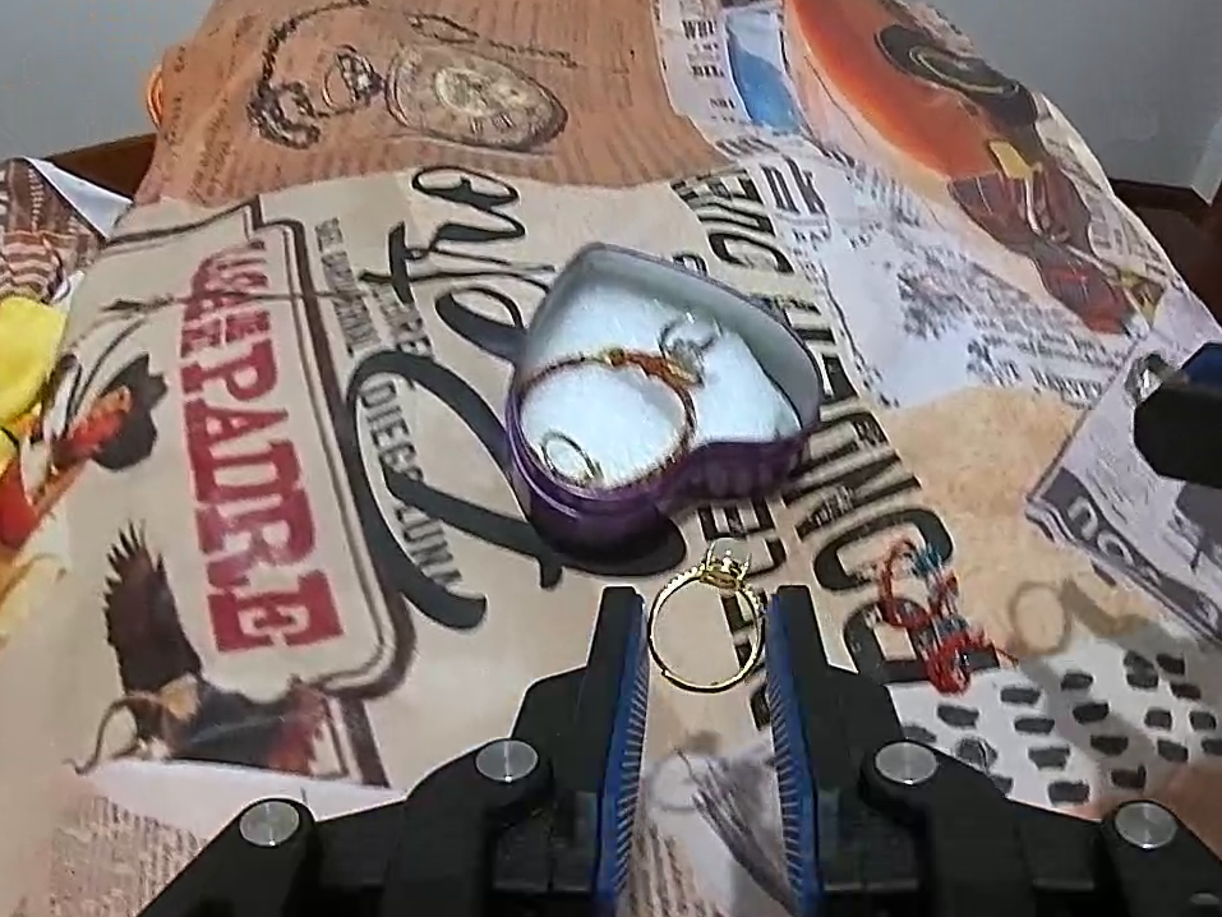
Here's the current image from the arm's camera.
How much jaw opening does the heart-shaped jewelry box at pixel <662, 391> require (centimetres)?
roughly 10 centimetres

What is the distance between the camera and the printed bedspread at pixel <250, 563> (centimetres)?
roughly 20 centimetres

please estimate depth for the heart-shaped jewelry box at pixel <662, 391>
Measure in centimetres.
roughly 25 centimetres

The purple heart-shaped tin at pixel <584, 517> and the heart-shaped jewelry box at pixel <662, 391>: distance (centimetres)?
roughly 5 centimetres

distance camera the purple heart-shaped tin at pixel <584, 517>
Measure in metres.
roughly 0.23 metres

